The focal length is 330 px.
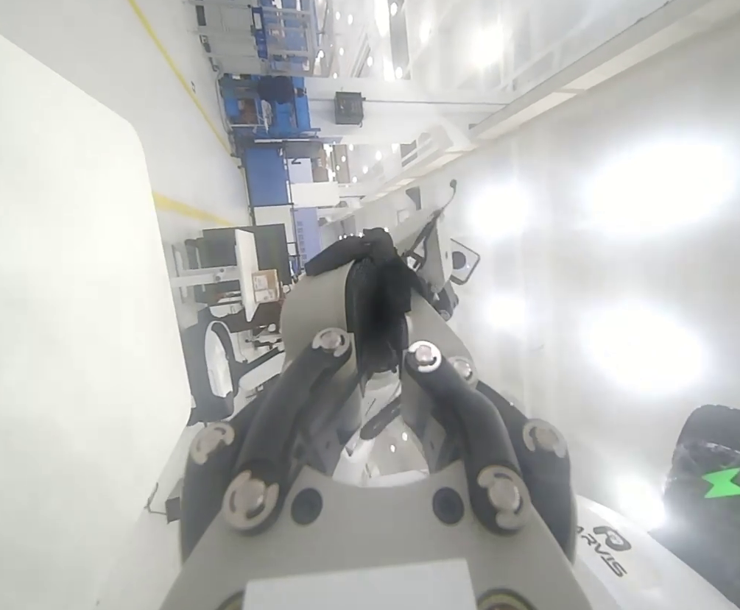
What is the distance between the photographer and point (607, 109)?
2.45 meters

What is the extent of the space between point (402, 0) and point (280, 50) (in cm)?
241.2

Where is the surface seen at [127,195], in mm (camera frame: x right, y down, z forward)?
(-375, -174, 514)

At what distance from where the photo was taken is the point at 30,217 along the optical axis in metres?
0.33

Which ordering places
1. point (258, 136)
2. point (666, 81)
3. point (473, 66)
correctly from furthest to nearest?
point (258, 136) → point (473, 66) → point (666, 81)

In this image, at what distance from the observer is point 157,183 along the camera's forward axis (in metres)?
2.41

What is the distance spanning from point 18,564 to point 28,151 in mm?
359

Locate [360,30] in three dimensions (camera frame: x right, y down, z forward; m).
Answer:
(-0.170, -5.177, 5.667)

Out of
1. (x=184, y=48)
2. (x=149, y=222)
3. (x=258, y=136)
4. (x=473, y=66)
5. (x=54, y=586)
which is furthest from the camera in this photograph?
(x=258, y=136)

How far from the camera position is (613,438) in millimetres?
3168

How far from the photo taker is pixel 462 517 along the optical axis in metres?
0.07

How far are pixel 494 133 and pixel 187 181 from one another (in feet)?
11.34

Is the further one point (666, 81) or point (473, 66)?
point (473, 66)

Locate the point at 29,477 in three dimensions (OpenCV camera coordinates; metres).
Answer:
(-0.282, 0.140, 0.305)

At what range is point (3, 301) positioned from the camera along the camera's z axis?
29.4cm

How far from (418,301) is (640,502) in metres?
4.03

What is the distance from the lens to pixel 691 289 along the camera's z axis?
2121 millimetres

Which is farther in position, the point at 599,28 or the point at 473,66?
the point at 473,66

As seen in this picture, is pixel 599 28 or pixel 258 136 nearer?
pixel 599 28

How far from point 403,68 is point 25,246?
673.9 cm

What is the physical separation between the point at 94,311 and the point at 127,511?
0.24 meters

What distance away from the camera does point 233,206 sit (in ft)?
15.98

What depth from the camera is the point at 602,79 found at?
90.08 inches
